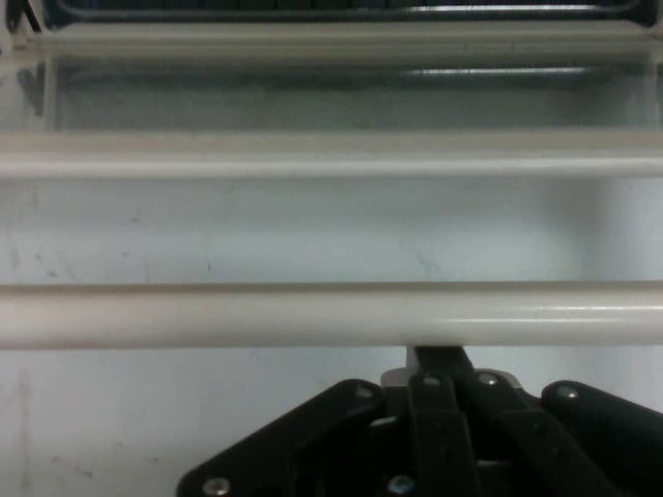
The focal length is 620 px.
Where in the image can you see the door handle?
(333,315)

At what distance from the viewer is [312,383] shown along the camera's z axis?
303 millimetres

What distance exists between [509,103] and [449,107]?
0.116 ft

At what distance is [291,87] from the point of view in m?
0.365

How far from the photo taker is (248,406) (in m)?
0.298

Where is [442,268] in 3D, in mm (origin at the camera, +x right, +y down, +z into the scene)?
(58, 11, 327)

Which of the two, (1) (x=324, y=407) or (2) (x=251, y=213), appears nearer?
(1) (x=324, y=407)

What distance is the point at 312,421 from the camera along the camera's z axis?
0.391 ft

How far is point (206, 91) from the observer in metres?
0.364

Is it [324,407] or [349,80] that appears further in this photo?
[349,80]

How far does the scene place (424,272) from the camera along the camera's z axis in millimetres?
326

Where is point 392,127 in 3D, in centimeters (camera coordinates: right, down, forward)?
(3.5, -6.9, 36.2)

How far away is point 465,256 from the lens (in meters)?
0.328

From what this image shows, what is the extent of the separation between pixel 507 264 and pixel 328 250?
93mm

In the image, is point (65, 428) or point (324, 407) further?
point (65, 428)

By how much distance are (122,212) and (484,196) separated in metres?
0.192

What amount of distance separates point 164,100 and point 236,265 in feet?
0.366

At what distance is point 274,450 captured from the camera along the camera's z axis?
109mm
